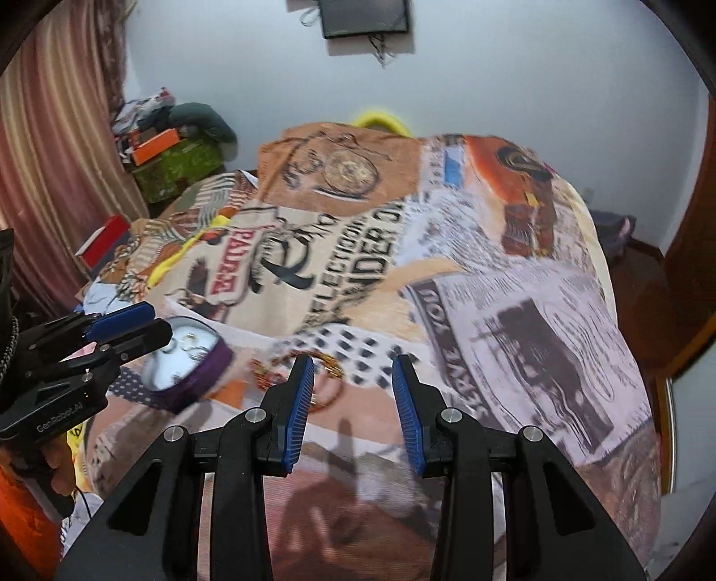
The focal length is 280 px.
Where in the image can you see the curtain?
(53, 148)

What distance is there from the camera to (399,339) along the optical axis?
21.9cm

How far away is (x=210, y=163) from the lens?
1470 millimetres

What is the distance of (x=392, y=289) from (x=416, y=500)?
0.596 feet

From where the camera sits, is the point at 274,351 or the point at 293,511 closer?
the point at 293,511

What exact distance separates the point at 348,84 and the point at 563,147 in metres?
1.156

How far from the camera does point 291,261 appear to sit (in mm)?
336

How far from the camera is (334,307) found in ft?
0.950

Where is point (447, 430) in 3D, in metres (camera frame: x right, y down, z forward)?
(0.029, 0.040, 0.071)

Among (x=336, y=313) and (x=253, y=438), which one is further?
(x=336, y=313)

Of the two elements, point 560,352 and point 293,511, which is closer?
point 293,511

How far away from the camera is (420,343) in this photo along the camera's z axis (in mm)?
215

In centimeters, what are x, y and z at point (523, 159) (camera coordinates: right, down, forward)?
(43.0, -33.5, 51.9)

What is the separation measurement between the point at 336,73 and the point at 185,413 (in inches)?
58.52

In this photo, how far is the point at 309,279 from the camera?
0.320 metres

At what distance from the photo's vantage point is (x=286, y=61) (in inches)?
40.66

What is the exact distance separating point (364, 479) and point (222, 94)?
74.33 inches

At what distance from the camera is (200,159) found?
137.3cm
